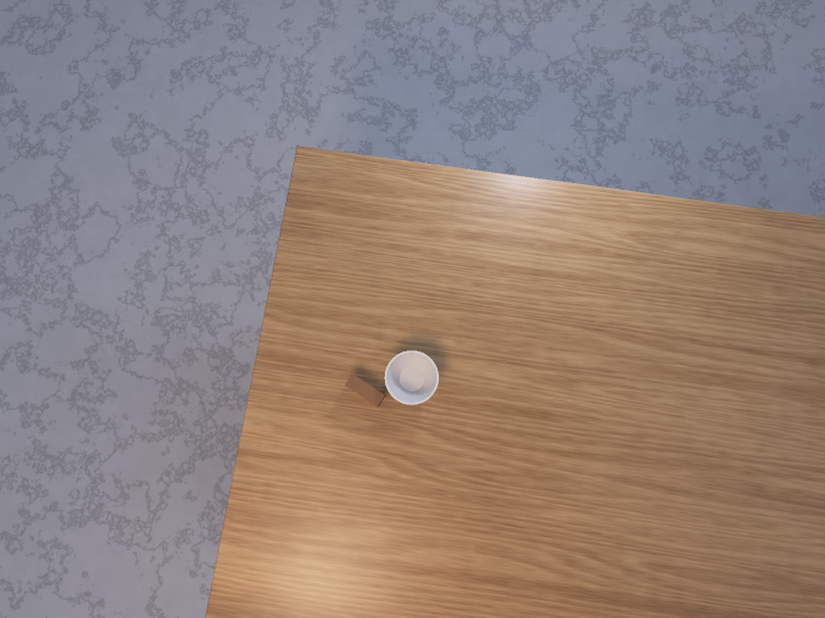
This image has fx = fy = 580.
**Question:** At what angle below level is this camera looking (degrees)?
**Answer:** around 80 degrees

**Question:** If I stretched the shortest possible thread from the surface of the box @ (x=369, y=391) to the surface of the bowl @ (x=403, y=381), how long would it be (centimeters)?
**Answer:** around 1.4 centimetres

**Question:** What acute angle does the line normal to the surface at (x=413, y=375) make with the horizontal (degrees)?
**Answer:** around 90 degrees

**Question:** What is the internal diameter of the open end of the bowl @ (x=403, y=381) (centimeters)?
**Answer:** around 9.1 centimetres

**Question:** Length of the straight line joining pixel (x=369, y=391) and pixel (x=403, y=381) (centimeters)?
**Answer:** around 7.1 centimetres

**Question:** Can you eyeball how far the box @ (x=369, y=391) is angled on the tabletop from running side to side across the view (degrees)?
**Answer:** around 32 degrees

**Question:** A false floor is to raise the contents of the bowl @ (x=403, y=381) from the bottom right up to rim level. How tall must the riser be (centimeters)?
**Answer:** around 4.4 centimetres

